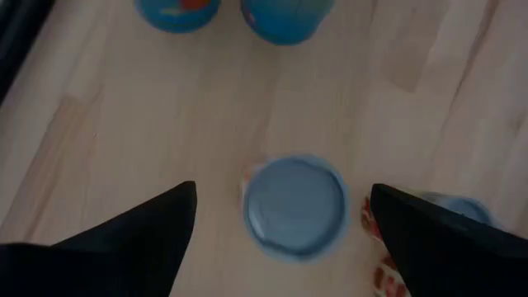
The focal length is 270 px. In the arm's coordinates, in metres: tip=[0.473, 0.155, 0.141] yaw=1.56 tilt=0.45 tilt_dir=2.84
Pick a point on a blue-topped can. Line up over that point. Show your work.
Blue-topped can: at (296, 207)
Where the gripper would land: (272, 190)
Gap right in the image ≈ 0.015 m
Gap up in the image ≈ -0.010 m
Image right, in the arm's axes = (cos(yaw), sin(yaw)) = (cos(1.56), sin(1.56)) = (0.011, 1.000)
Image up, in the arm's axes = (-sin(yaw), cos(yaw)) = (-1.000, 0.011)
Move = gap right × image right + gap up × image up = 0.015 × (0.011, 1.000) + (-0.010) × (-1.000, 0.011) = (0.010, 0.015) m
Target = tip + move = (0.473, 0.155) + (0.010, 0.015) = (0.483, 0.170) m
Length of the move = √(0.010² + 0.015²) = 0.018 m
Already lined up (within 0.02 m)? 0.018 < 0.02, so yes
